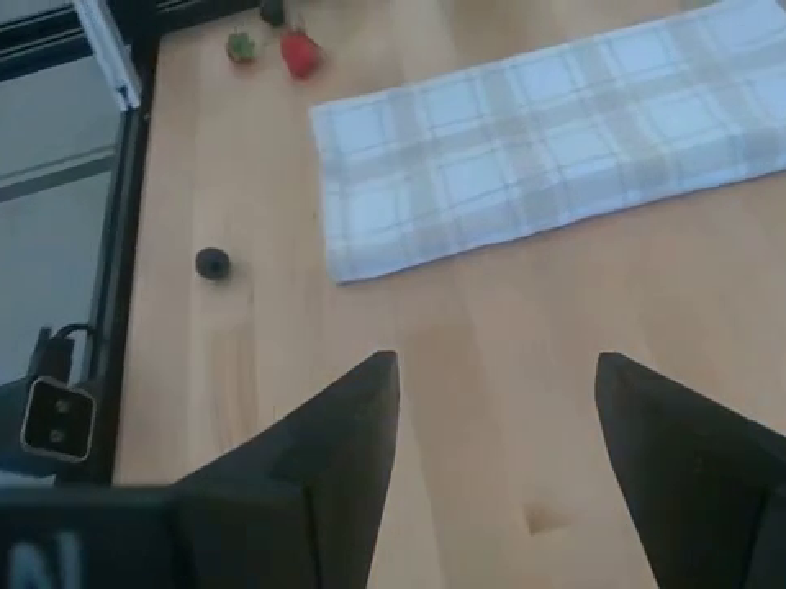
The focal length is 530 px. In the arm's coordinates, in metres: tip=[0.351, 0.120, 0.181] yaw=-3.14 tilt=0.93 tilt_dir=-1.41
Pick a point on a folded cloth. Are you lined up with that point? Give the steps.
Folded cloth: at (590, 133)
Spot straight below the gripper: (553, 522)
Gap right in the picture ≈ 0.048 m
Gap up in the picture ≈ 0.246 m
Picture right, in the arm's axes = (cos(yaw), sin(yaw)) = (cos(-3.14), sin(-3.14)) = (-1.000, -0.002)
Picture up, in the arm's axes = (-sin(yaw), cos(yaw)) = (0.002, -1.000)
Move = gap right × picture right + gap up × picture up = 0.048 × (-1.000, -0.002) + 0.246 × (0.002, -1.000) = (-0.048, -0.246) m
New position = tip + move = (0.351, 0.120) + (-0.048, -0.246) = (0.303, -0.126) m
Distance to move = √((-0.048)² + (-0.246)²) = 0.251 m
Lined up (within 0.02 m)? 0.251 ≥ 0.02, so no
